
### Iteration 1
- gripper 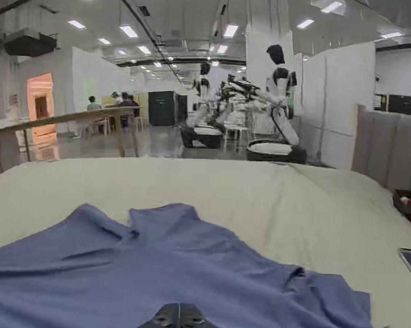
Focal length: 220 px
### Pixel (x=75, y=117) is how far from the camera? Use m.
~1.78 m

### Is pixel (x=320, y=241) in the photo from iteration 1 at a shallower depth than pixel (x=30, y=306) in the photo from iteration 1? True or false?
false


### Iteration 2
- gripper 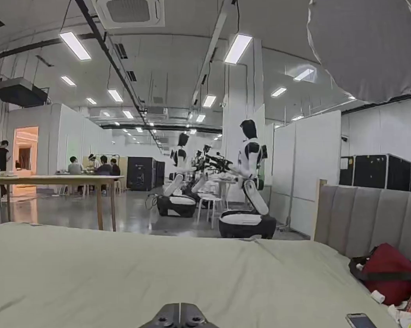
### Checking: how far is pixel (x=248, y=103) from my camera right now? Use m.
~6.28 m

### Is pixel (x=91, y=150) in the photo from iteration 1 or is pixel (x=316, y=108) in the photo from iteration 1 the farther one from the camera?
pixel (x=91, y=150) in the photo from iteration 1

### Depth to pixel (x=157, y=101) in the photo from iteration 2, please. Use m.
~8.85 m

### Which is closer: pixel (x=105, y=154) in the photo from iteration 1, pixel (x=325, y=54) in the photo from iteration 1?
pixel (x=325, y=54) in the photo from iteration 1

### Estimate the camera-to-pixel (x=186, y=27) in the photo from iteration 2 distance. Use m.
~5.69 m

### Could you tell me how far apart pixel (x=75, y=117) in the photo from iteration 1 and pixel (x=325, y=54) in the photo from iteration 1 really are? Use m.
~3.42 m

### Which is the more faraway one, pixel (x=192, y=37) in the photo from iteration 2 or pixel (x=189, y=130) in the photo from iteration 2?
pixel (x=189, y=130) in the photo from iteration 2

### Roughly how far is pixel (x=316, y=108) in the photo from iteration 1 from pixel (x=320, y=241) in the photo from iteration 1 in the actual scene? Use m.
~3.46 m

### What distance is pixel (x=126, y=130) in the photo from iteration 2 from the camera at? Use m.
~7.88 m

